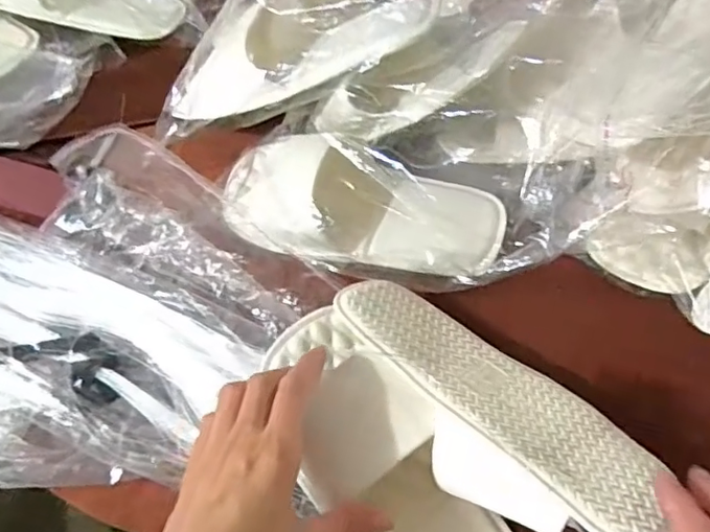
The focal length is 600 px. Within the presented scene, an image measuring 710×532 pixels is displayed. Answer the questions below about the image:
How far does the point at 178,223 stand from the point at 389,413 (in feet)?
0.824

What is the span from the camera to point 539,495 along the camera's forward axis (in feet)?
1.014

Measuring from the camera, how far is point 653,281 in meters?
0.420

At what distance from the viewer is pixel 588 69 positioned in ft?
1.323

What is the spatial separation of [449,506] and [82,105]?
0.515m

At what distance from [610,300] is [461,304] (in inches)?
4.27

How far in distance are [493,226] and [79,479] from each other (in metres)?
0.339

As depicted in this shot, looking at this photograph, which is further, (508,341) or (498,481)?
(508,341)

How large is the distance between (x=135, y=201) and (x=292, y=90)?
0.160 meters

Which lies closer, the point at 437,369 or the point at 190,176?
the point at 437,369

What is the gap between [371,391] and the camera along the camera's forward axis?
0.365 metres

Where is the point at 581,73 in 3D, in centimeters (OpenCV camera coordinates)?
(15.6, -13.2, 40.4)

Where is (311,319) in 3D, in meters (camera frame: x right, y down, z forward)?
(-0.030, 0.037, 0.421)

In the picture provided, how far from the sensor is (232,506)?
0.966 ft

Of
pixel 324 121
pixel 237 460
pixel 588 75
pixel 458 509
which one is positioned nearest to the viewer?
pixel 237 460

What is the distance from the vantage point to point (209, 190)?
444 mm

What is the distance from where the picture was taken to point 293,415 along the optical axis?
32.9 centimetres

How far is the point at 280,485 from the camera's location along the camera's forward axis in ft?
0.989

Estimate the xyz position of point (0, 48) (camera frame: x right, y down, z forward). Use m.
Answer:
(-0.379, -0.233, 0.664)

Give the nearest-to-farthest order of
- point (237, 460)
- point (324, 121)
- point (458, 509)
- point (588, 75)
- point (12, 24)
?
point (237, 460) → point (458, 509) → point (588, 75) → point (324, 121) → point (12, 24)

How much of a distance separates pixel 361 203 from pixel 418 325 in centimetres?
11.9

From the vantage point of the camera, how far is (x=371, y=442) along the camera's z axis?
353 mm

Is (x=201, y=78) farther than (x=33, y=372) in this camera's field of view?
Yes
